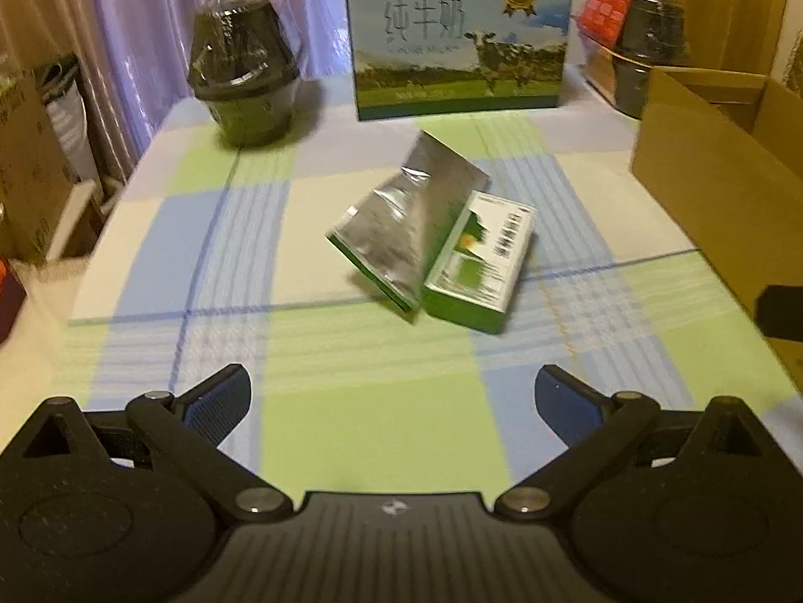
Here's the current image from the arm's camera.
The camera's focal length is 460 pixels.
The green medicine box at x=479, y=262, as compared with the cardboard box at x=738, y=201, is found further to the left in the image.
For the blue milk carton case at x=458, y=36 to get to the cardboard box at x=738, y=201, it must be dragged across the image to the right.
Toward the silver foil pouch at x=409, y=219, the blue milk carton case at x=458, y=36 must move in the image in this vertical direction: down.
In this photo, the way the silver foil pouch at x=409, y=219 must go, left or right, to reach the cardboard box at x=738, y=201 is right.
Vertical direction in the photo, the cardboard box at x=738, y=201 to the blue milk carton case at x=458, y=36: up.
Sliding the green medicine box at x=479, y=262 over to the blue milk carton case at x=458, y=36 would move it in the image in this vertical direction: up.
